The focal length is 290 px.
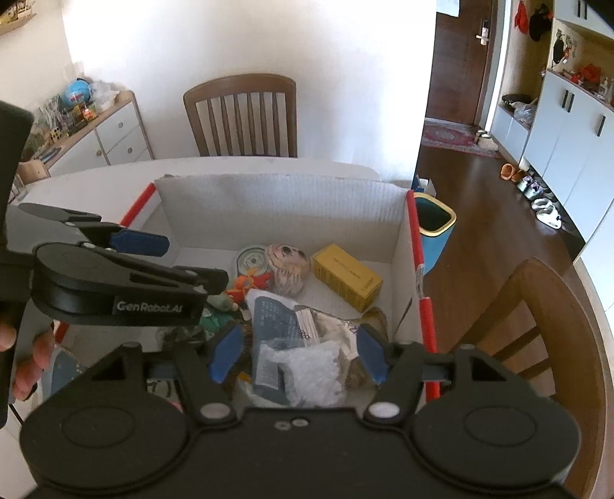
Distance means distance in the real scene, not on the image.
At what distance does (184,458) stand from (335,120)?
1.214 metres

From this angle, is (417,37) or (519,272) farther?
(417,37)

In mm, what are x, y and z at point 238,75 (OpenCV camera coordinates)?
(-249, -744, 940)

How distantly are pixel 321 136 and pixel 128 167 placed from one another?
0.829 m

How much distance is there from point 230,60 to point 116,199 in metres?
0.798

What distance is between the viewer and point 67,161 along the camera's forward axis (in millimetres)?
701

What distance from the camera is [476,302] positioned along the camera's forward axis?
110.3cm

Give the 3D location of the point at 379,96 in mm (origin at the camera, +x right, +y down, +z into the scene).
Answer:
(307, -654, 959)

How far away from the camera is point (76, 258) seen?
100mm

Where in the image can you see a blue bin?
(436, 227)

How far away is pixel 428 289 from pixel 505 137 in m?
1.882

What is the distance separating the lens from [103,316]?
100 millimetres

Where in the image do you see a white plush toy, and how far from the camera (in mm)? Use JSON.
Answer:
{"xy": [288, 269], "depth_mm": 295}

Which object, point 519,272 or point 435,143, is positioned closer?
point 519,272

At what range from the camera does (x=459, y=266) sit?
1.242 meters

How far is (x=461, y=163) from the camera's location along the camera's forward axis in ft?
6.142

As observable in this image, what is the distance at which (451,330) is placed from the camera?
3.378 feet

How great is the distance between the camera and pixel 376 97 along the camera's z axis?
968 millimetres

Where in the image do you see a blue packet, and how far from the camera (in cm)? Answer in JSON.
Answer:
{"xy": [274, 315], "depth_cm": 22.4}

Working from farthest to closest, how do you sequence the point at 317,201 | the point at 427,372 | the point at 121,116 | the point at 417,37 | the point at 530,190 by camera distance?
the point at 530,190, the point at 121,116, the point at 417,37, the point at 317,201, the point at 427,372
